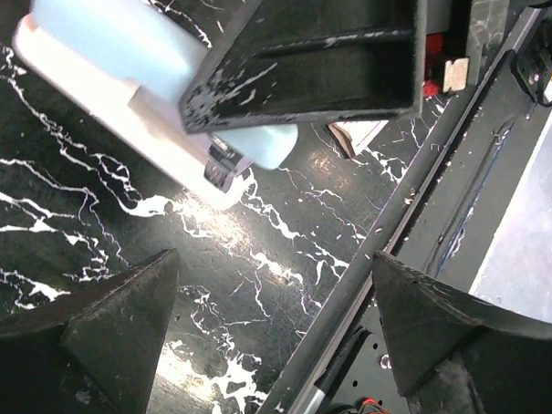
What's the camera depth reading for the metal rail at <414, 212>, in m? Reply in plain English.
The estimated depth of the metal rail at <414, 212> from the camera is 0.398 meters.
Need depth of the spot at pixel <551, 409> from the camera. (in m) Reply in plain English.
From where the picture was taken, the spot at pixel <551, 409> is about 0.055 meters away.
Tell me how far into the scene the stapler at <122, 66> sits, measured from the camera. (in m) Reply in plain English.
Seen from the camera, the stapler at <122, 66> lies at a depth of 0.125 meters.
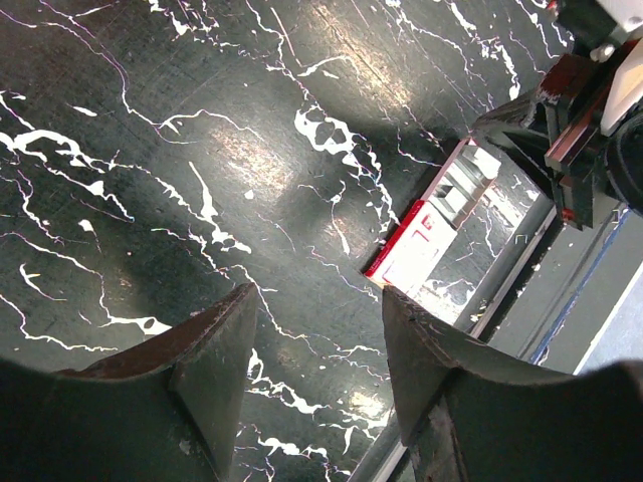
What's the camera depth reading for the box at <427, 236>, in m? Reply in plain English.
The estimated depth of the box at <427, 236> from the camera is 0.281 meters.
Need depth of the spot at pixel <267, 122> from the camera. (in m) Reply in plain English.
From where the picture was taken, the spot at pixel <267, 122> is about 0.237 meters away.
Tell me how far into the scene the spot at pixel <248, 244> sits, measured from the camera. (in m) Reply in plain English.
Seen from the camera, the spot at pixel <248, 244> lies at a depth of 0.246 meters.
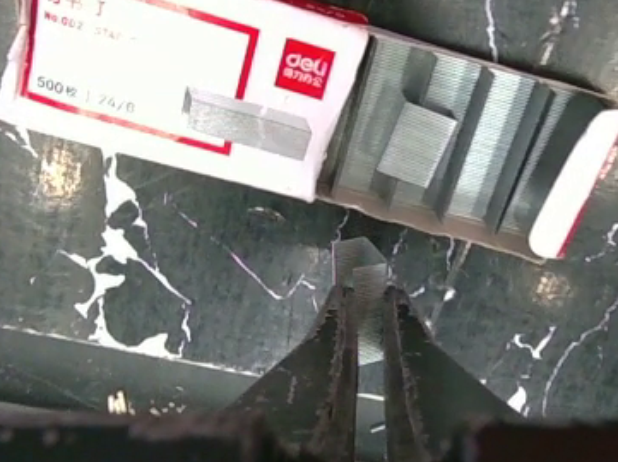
What's the camera depth reading for the staples at <247, 124>, in m? Reply in plain English.
The estimated depth of the staples at <247, 124> from the camera is 0.138 meters.
Need depth of the spot at pixel <601, 298> from the camera. (in m) Reply in plain English.
From where the picture was taken, the spot at pixel <601, 298> is about 0.169 meters away.
Tell me how far into the scene the flat staple box at <136, 45> sits, measured from the camera. (in m) Reply in plain English.
Seen from the camera, the flat staple box at <136, 45> lies at a depth of 0.132 meters.
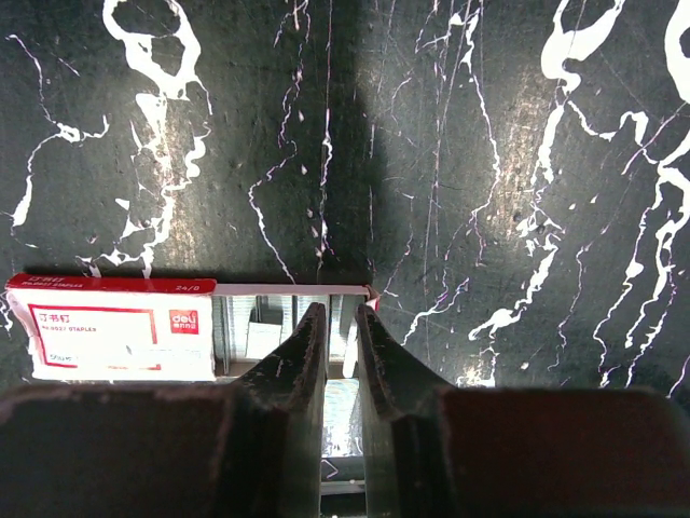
What's the camera depth reading for the red-and-white staple box at <109, 329>, in m? Reply in plain English.
The estimated depth of the red-and-white staple box at <109, 329> from the camera is 0.149 meters.
Need depth of the spot at pixel <87, 45> from the camera. (in m) Reply in plain English.
From where the picture was taken, the spot at pixel <87, 45> is about 0.121 meters away.
Tell me how far into the scene the spot at pixel <636, 76> sits, measured from the camera. (in m) Reply in plain English.
Seen from the camera, the spot at pixel <636, 76> lies at a depth of 0.138 meters.
